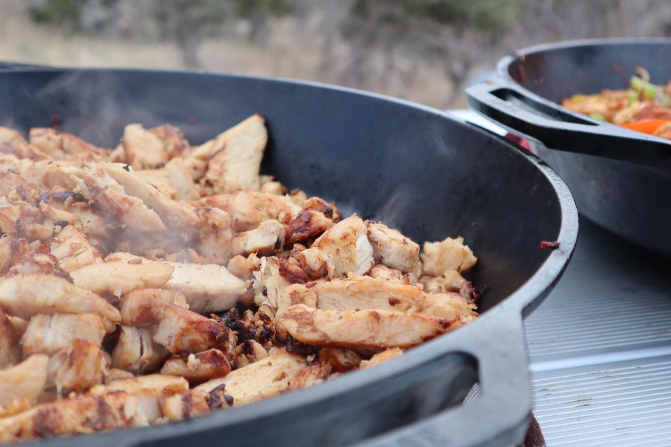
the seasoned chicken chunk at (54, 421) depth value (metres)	0.258
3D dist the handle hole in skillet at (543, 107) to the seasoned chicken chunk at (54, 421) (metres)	0.299
